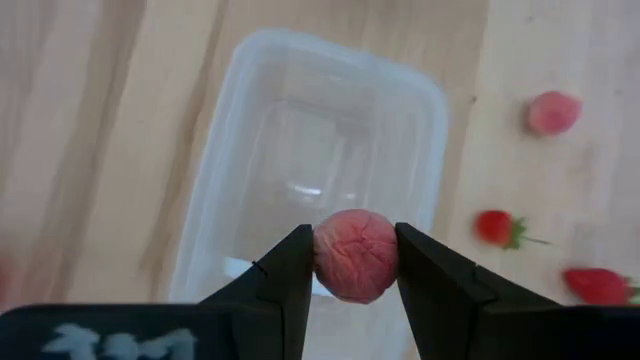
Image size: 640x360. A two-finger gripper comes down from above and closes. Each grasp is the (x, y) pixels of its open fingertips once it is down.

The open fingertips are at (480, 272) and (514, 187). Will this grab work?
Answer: Yes

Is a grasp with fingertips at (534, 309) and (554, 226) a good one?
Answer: No

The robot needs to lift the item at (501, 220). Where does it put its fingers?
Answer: [[485, 258], [508, 200]]

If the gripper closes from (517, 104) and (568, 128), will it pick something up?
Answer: Yes

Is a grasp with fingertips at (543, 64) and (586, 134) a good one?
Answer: No

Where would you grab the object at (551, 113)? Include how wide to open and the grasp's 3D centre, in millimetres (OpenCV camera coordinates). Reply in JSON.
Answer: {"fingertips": [[505, 99], [579, 134]], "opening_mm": 72, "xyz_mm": [173, -50, 248]}

